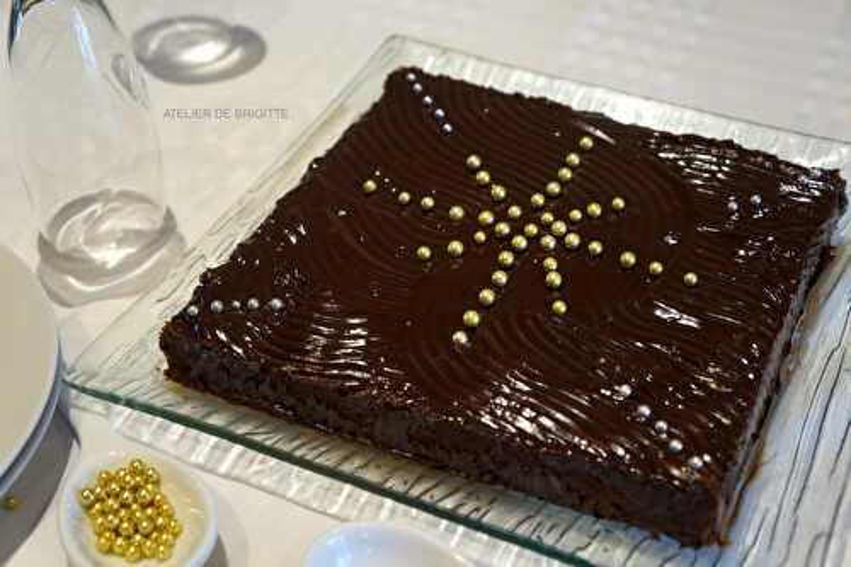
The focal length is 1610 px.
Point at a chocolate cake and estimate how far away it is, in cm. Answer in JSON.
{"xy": [525, 298], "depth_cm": 56.8}
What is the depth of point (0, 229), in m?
0.679
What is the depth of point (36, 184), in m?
0.662
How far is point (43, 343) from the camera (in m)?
0.565
